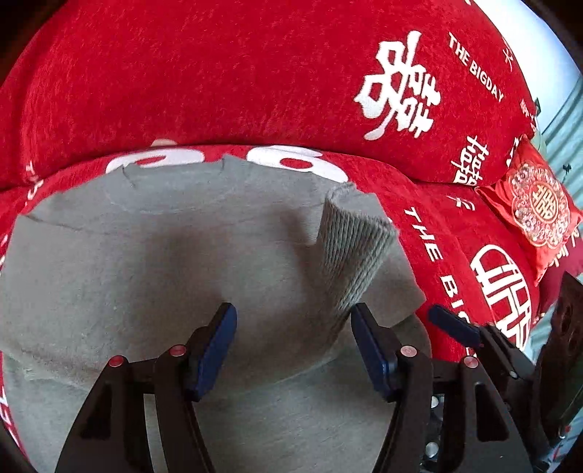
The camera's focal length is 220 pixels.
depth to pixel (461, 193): 47.3 cm
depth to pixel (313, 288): 17.0 cm
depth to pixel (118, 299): 12.5 cm
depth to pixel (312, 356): 13.7 cm
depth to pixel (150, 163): 22.3 cm
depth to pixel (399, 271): 19.7 cm
